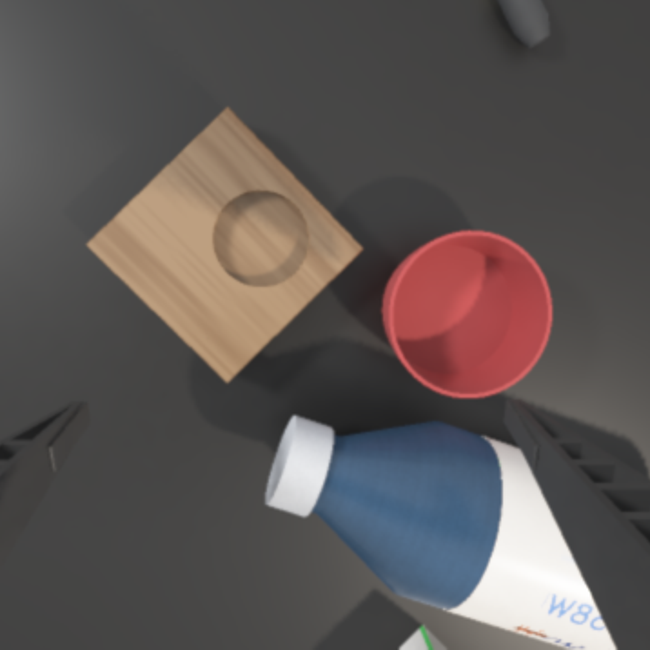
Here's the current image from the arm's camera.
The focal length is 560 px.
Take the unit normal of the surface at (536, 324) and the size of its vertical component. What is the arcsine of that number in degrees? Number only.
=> 5
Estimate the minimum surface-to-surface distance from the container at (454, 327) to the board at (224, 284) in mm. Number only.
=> 14
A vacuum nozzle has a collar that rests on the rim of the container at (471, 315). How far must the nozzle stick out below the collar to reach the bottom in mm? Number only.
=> 23
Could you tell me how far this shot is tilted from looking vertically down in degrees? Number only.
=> 8
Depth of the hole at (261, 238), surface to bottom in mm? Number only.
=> 5
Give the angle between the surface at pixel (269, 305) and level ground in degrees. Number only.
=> 0
